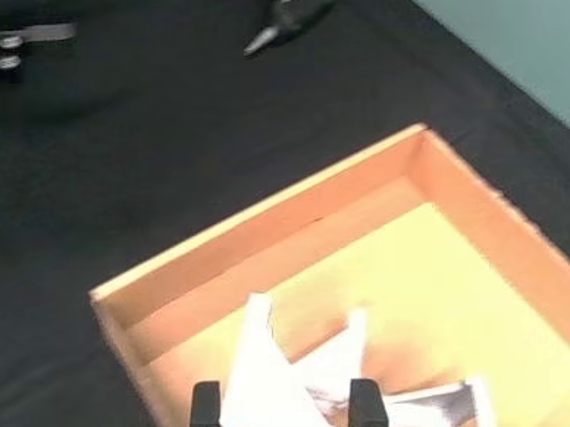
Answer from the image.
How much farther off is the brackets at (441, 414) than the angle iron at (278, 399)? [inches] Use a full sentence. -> The brackets at (441, 414) is more remote from the camera than the angle iron at (278, 399) by 4.7 inches.
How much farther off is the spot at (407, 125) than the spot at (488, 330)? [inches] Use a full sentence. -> The spot at (407, 125) is more remote from the camera than the spot at (488, 330) by 3.0 inches.
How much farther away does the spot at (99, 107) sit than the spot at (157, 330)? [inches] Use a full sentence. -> The spot at (99, 107) sits deeper in the scene than the spot at (157, 330), by 3.0 inches.
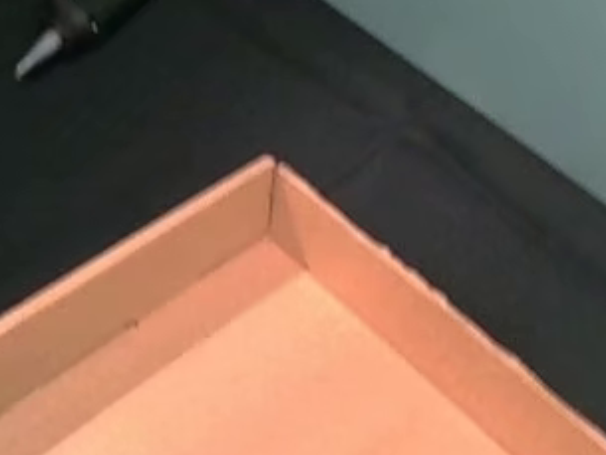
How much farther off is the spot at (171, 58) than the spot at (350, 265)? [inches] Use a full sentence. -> The spot at (171, 58) is more remote from the camera than the spot at (350, 265) by 3.7 inches.
